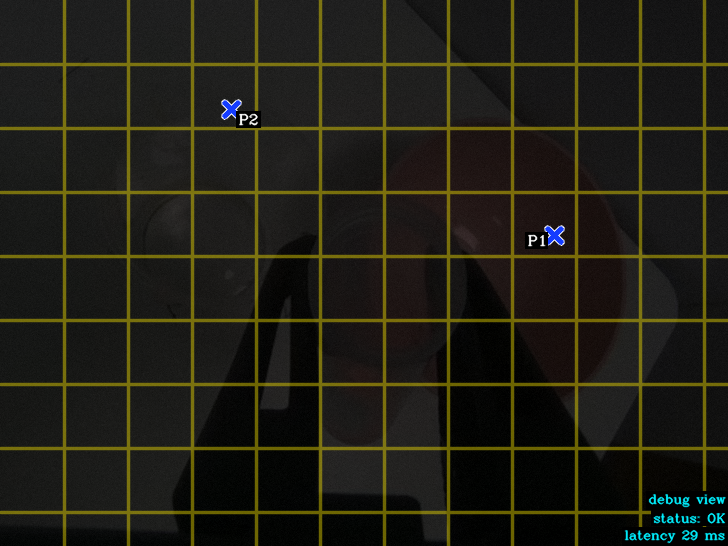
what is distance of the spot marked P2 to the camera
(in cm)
28.2

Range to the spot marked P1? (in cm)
29.7

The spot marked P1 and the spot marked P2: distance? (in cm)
20.3

